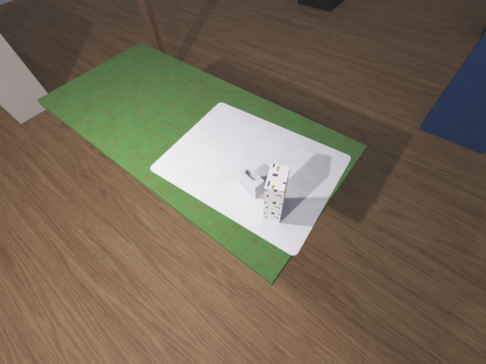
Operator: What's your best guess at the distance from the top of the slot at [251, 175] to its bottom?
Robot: around 1.5 cm
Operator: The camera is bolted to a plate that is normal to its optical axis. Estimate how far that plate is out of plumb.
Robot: around 56 degrees
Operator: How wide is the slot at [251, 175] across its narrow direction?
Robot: around 1.8 cm
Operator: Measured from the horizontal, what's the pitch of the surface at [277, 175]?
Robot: around 0 degrees
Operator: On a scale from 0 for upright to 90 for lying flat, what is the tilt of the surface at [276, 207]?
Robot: around 0 degrees
